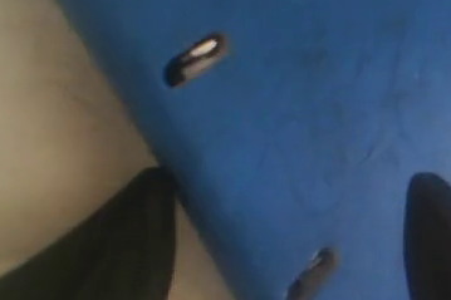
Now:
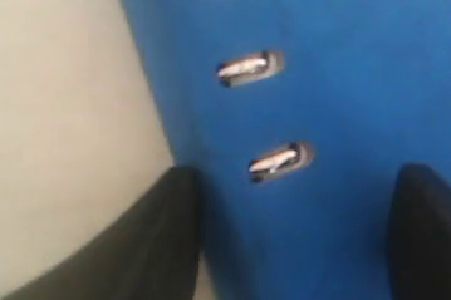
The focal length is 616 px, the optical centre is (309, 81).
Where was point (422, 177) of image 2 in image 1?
on the gripper
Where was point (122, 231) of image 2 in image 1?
on the gripper
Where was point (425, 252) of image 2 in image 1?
on the gripper
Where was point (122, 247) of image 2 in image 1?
on the gripper
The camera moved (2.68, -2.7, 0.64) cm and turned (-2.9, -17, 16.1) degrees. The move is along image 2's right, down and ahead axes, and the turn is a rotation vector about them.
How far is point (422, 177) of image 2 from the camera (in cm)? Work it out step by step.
Match in image 1: it moves with the camera, so can't triangulate
Depth by eye ≈ 11.6 cm
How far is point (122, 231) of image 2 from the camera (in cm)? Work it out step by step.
Match in image 1: it moves with the camera, so can't triangulate
Depth by eye ≈ 9.0 cm
